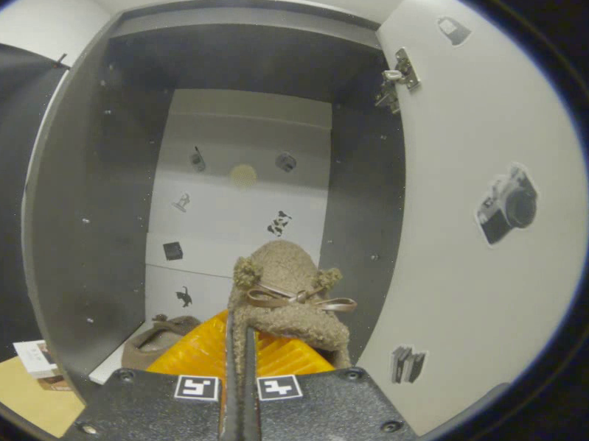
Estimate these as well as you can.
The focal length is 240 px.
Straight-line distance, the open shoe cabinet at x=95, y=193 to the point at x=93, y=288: 15.4 cm.
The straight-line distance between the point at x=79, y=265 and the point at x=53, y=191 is 11.7 cm.
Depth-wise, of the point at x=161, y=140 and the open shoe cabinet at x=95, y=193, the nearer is the open shoe cabinet at x=95, y=193.
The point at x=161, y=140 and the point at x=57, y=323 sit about 42.8 cm from each other.
